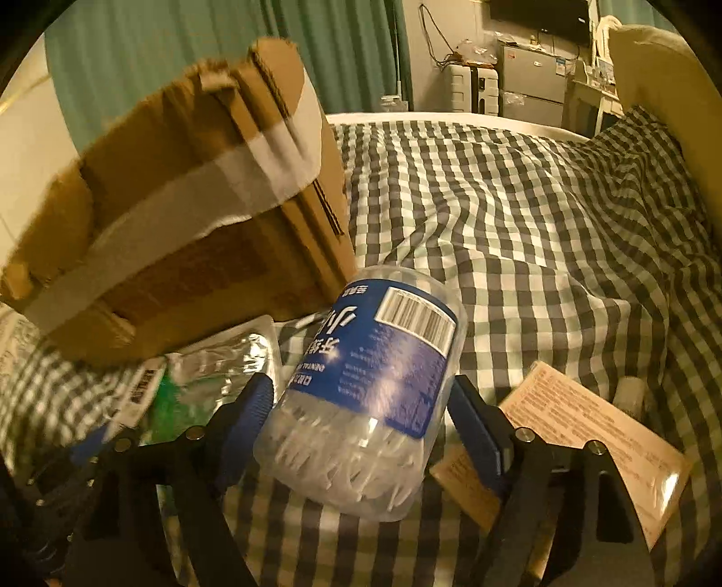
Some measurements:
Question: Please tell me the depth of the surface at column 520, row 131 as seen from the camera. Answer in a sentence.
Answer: In this image, the depth of the surface at column 520, row 131 is roughly 0.298 m.

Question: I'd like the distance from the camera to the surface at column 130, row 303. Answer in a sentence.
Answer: The surface at column 130, row 303 lies at roughly 0.120 m from the camera.

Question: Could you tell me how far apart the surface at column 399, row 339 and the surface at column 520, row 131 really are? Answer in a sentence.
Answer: The surface at column 520, row 131 lies at a distance from the surface at column 399, row 339 of about 0.396 m.

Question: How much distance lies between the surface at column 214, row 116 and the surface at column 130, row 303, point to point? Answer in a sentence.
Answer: A string stretched from the surface at column 214, row 116 to the surface at column 130, row 303 would measure 0.116 m.

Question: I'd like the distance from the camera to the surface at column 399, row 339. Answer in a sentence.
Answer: Looking through the camera, the surface at column 399, row 339 is about 0.095 m away.

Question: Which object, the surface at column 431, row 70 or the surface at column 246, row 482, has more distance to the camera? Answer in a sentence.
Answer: Depth comparison of the surface at column 431, row 70 and the surface at column 246, row 482: the farther is the surface at column 431, row 70.

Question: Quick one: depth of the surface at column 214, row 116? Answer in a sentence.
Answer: The surface at column 214, row 116 has a depth from the camera of 0.069 m.

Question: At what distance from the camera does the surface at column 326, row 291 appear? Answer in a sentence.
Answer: The camera is separated from the surface at column 326, row 291 by 0.159 m.

